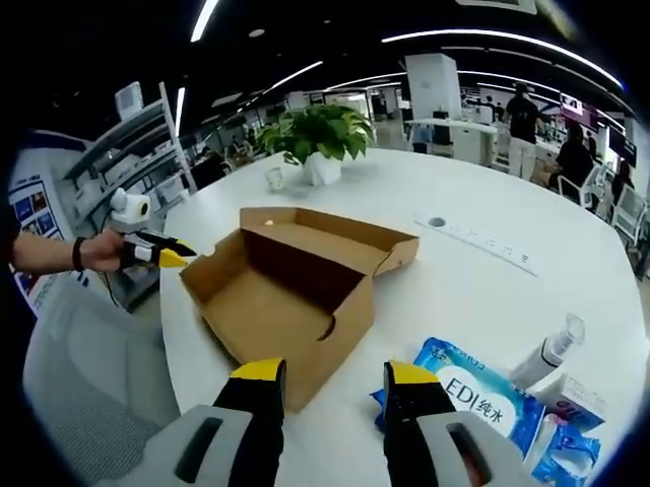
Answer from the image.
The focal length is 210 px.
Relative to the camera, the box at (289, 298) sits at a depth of 33.8 cm.
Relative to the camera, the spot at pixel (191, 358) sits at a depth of 27.1 cm.
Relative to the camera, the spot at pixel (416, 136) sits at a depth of 321.2 cm.
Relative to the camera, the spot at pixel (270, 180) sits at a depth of 76.4 cm.
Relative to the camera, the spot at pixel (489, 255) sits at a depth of 32.6 cm.
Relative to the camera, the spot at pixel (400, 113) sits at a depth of 442.5 cm.
